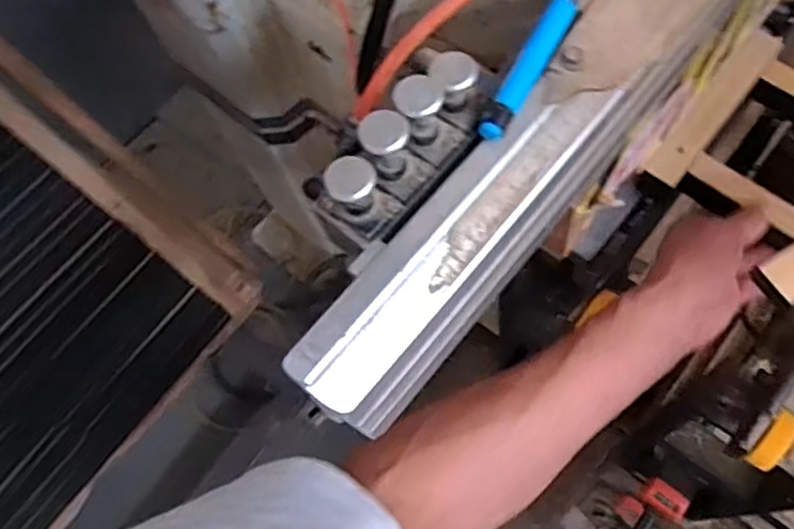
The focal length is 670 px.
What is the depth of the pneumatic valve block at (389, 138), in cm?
26.2
